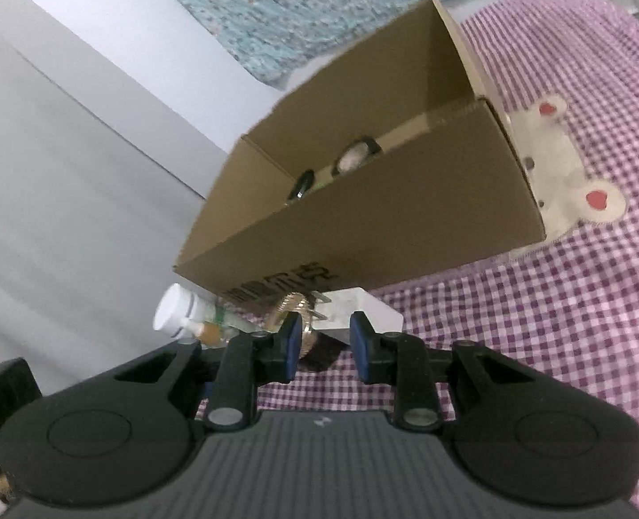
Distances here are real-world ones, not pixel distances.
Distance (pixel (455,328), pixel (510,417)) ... 19.2 cm
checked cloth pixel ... (541,325)
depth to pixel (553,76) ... 24.8 cm
